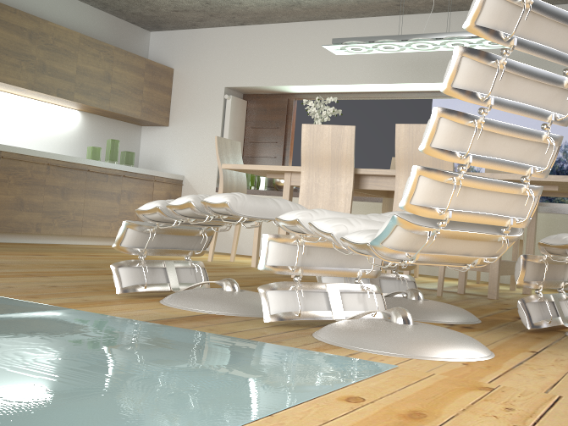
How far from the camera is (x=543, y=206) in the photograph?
22.7 feet

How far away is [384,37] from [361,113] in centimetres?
223

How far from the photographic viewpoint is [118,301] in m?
2.77

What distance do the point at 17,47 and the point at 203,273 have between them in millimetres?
4025

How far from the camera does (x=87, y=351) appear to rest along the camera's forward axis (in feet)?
5.65

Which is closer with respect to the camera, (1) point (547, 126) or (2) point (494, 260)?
(1) point (547, 126)

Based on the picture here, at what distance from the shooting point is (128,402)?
4.25 ft

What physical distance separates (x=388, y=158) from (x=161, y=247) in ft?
16.1

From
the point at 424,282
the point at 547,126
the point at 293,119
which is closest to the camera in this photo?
the point at 547,126

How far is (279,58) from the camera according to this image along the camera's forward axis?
781 centimetres

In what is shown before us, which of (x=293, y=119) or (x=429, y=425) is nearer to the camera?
(x=429, y=425)

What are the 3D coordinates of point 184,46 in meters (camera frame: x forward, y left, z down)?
(8.37, 1.11, -1.88)

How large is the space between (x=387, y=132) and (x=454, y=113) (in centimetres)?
581

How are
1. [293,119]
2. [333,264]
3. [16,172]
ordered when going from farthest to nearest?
[293,119] > [16,172] > [333,264]

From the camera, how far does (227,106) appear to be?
8.09 metres

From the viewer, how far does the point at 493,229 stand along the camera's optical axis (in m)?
2.25

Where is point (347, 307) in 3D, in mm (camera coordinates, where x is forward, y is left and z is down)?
(2624, -219, 329)

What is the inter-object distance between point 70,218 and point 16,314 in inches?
185

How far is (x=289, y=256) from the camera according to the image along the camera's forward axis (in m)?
2.51

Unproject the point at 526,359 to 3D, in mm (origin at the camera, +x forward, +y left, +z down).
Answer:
(2248, -710, 430)

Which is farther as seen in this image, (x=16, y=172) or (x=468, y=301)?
(x=16, y=172)

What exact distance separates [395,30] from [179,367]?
6122mm

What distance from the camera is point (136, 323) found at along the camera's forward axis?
2.24 meters
